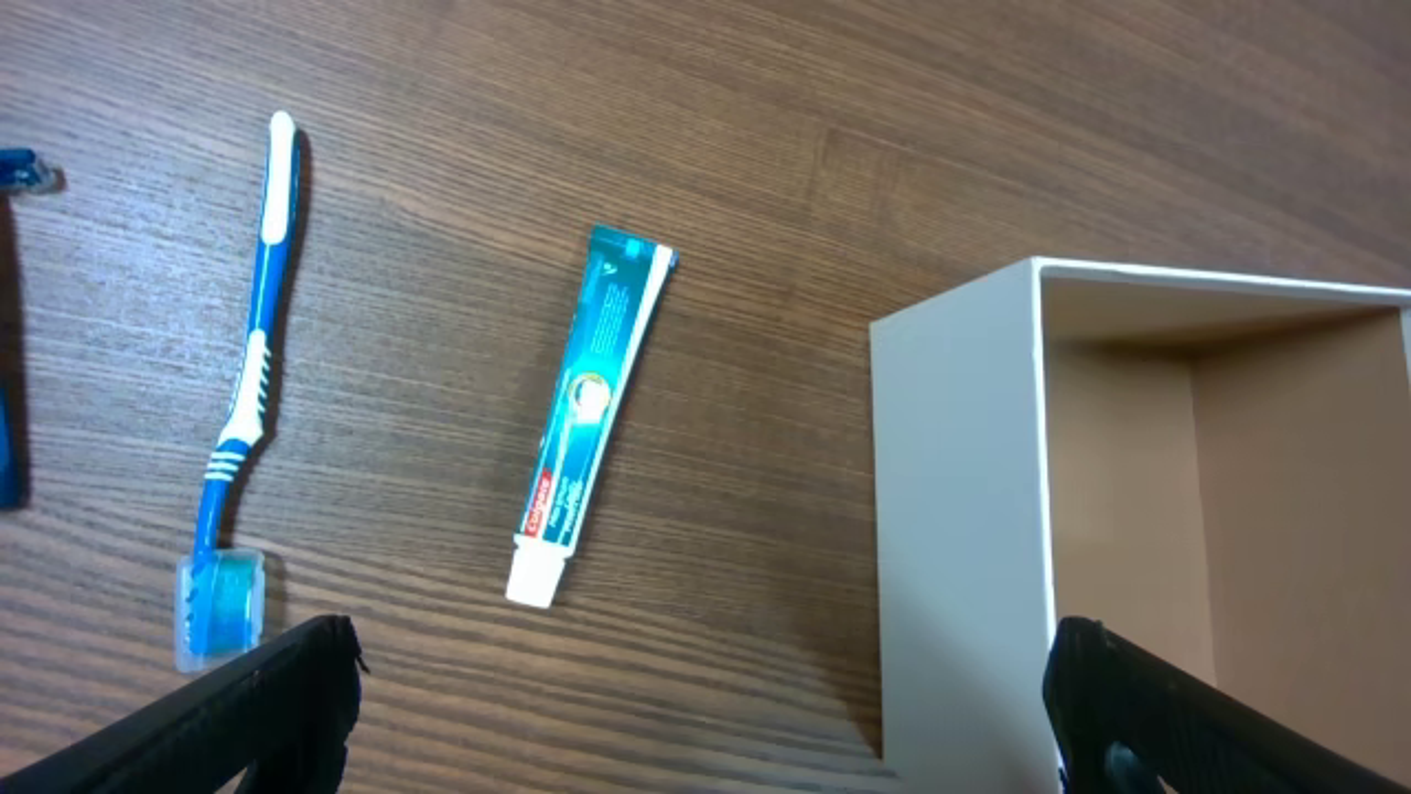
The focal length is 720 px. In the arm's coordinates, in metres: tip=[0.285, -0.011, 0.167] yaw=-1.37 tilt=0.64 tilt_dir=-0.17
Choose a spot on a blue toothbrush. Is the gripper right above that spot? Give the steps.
Blue toothbrush: at (223, 572)
Where the gripper would land: (576, 550)
Offset right in the picture ≈ -0.111 m
Offset up in the picture ≈ -0.006 m
Picture right, in the arm's axes = (cos(yaw), sin(yaw)) = (cos(-1.37), sin(-1.37)) = (0.199, -0.980)
Picture up, in the arm's axes = (-sin(yaw), cos(yaw)) = (0.980, 0.199)
Move = offset right × picture right + offset up × picture up = -0.111 × (0.199, -0.980) + (-0.006) × (0.980, 0.199) = (-0.028, 0.108) m
Goal = tip + move = (0.285, -0.011) + (-0.028, 0.108) = (0.257, 0.097) m
Length of the move = √((-0.028)² + 0.108²) = 0.112 m
Lined up (within 0.02 m)? 0.112 ≥ 0.02, so no
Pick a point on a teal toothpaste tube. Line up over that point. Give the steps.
Teal toothpaste tube: at (629, 261)
Where the gripper would land: (576, 550)
Offset right in the picture ≈ 0.015 m
Offset up in the picture ≈ 0.110 m
Picture right, in the arm's axes = (cos(yaw), sin(yaw)) = (cos(-1.37), sin(-1.37)) = (0.199, -0.980)
Picture up, in the arm's axes = (-sin(yaw), cos(yaw)) = (0.980, 0.199)
Move = offset right × picture right + offset up × picture up = 0.015 × (0.199, -0.980) + 0.110 × (0.980, 0.199) = (0.111, 0.007) m
Goal = tip + move = (0.285, -0.011) + (0.111, 0.007) = (0.396, -0.004) m
Length of the move = √(0.111² + 0.007²) = 0.111 m
Lined up to begin with (within 0.02 m)? 0.111 ≥ 0.02, so no
